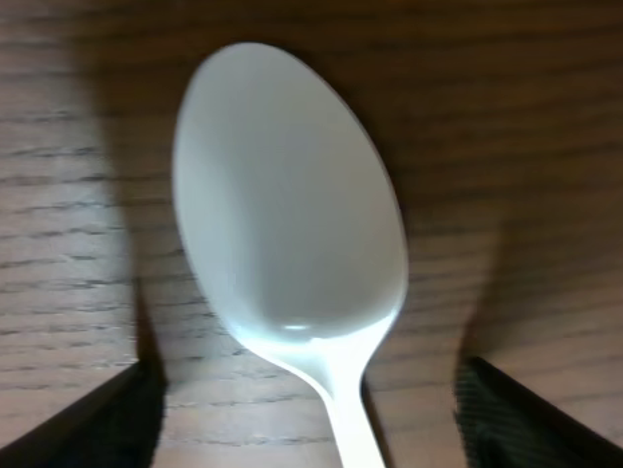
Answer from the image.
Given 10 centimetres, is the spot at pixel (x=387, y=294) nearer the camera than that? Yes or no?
yes

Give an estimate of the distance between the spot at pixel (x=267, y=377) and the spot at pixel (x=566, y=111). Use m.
0.077 metres

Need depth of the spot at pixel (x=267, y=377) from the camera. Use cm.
9.7 centimetres

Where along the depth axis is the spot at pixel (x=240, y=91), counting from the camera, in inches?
2.4 inches

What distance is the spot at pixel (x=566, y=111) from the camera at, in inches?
2.7 inches

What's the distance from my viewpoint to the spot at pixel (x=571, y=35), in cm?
6.2 centimetres

